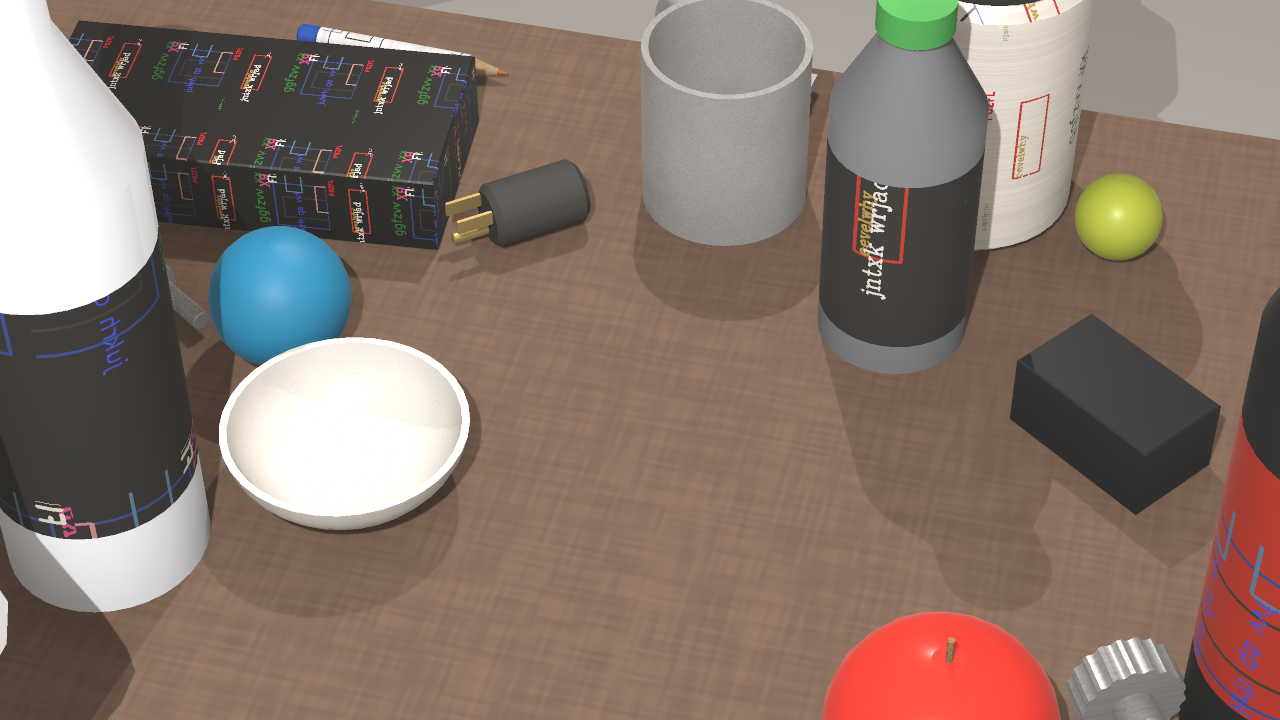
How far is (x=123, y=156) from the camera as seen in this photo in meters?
0.87

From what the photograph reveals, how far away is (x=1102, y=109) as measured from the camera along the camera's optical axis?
2257mm

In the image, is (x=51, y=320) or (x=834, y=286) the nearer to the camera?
(x=51, y=320)

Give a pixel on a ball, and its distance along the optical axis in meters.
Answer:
(1118, 216), 1.091 meters

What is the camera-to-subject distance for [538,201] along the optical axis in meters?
1.11

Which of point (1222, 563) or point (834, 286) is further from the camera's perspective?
point (834, 286)

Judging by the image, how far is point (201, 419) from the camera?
105.3cm

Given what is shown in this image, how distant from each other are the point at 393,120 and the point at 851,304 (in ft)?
0.71

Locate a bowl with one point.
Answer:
[344,432]

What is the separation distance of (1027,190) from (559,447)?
0.737 ft

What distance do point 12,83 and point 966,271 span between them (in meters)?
0.39

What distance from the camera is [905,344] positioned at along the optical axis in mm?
1057

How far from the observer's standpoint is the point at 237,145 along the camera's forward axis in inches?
43.93

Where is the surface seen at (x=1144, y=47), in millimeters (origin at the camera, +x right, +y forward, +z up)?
(439, 2318, 272)

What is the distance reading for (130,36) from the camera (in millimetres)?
1170

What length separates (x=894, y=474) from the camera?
102.9 cm

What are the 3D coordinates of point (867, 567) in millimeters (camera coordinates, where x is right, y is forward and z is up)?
(85, 995, -77)

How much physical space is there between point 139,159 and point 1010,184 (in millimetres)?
382

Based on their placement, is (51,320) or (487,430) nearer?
(51,320)
